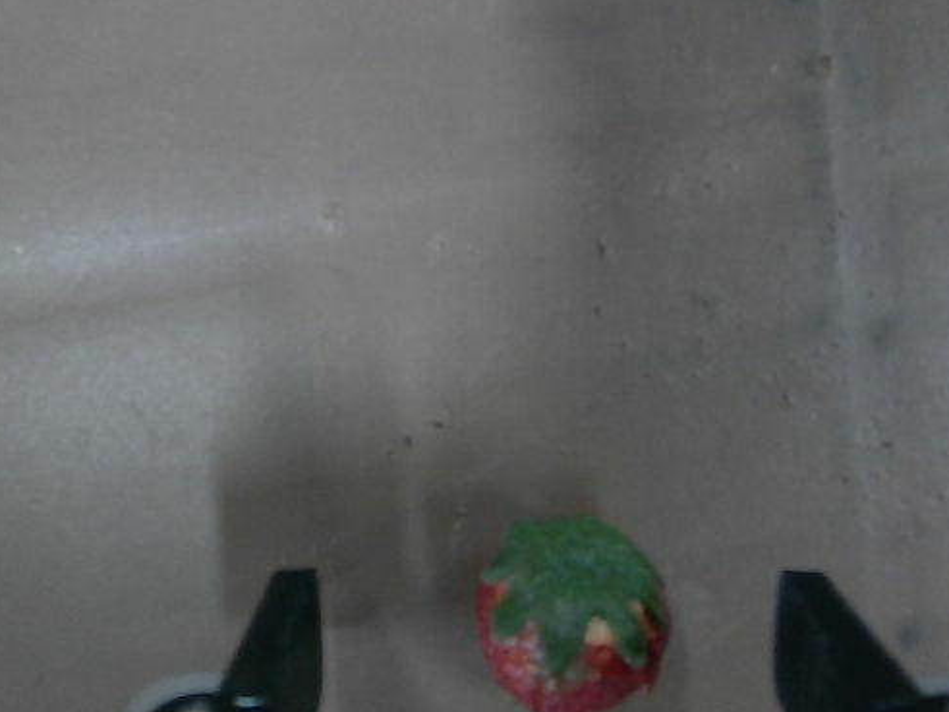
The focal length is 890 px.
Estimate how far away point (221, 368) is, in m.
0.143
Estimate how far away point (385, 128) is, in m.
0.142
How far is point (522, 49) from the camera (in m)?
0.143
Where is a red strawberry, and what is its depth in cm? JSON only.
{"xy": [573, 620], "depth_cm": 12.7}
